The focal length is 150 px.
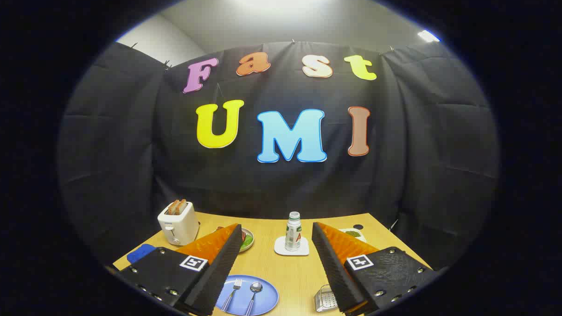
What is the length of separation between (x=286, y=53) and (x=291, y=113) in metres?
0.56

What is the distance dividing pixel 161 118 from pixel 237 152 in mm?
750

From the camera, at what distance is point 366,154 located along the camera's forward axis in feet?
2.50

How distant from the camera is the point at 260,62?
0.86m

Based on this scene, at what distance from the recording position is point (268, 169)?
78.2cm

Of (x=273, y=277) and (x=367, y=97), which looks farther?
(x=367, y=97)

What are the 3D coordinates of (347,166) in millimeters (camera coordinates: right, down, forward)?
(359, 47, 766)

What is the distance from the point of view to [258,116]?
2.673ft

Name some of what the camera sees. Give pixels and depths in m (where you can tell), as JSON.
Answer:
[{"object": "round blue plate", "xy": [267, 296]}, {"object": "white square coaster", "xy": [292, 252], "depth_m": 0.476}, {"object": "white two-slot toaster", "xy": [179, 223], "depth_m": 0.422}, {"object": "striped handle", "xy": [230, 297]}, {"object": "wire cutlery holder", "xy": [325, 299]}, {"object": "light wooden table", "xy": [295, 275], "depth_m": 0.344}]

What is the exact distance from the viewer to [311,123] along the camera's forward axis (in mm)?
779

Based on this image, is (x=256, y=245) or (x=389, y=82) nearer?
(x=256, y=245)

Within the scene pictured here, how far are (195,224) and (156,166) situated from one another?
0.65m

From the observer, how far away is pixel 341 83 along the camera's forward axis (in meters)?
0.80

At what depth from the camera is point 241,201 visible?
80.2cm

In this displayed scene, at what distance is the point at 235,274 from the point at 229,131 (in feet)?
2.59

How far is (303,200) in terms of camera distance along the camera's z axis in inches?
30.69

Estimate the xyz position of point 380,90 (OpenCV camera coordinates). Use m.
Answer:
(0.651, -0.524, 0.746)

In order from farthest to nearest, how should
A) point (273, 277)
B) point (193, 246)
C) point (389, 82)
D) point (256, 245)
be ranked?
point (389, 82) → point (256, 245) → point (273, 277) → point (193, 246)
